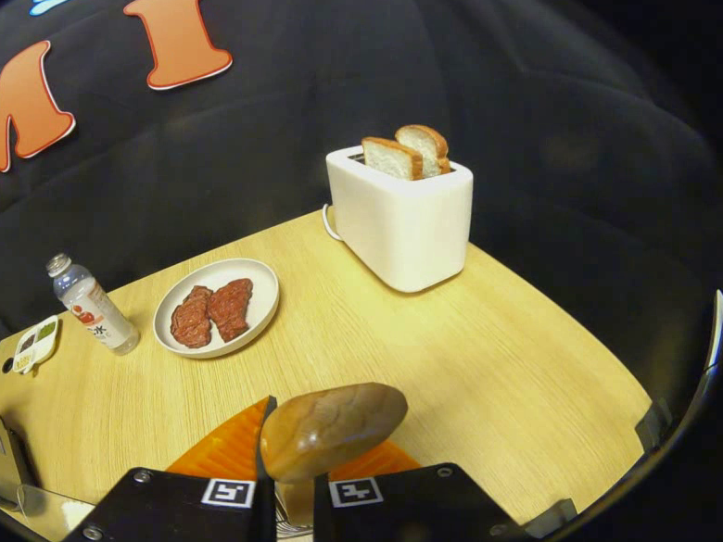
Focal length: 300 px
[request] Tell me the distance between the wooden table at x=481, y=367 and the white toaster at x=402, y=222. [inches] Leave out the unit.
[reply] 7.5
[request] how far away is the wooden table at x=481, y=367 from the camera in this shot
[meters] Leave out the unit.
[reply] 0.283
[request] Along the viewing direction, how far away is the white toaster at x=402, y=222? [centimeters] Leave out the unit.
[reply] 30.5
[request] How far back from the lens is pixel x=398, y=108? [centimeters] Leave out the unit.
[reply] 60.4
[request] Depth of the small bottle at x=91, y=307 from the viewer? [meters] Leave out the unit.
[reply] 0.269
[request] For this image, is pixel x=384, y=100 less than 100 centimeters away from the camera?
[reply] Yes.
